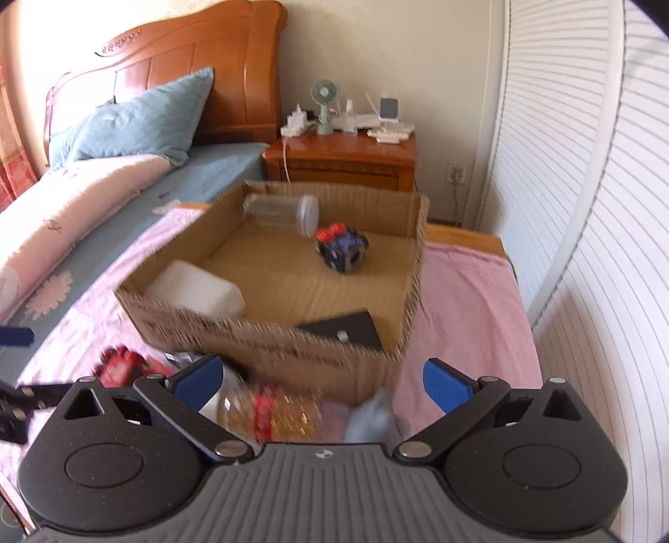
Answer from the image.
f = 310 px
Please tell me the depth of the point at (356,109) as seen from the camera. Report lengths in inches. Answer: Approx. 42.8 inches.
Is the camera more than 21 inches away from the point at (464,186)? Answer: Yes.
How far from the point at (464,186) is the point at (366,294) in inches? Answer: Approx. 45.3 inches.
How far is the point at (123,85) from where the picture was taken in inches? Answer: Approx. 39.8 inches.
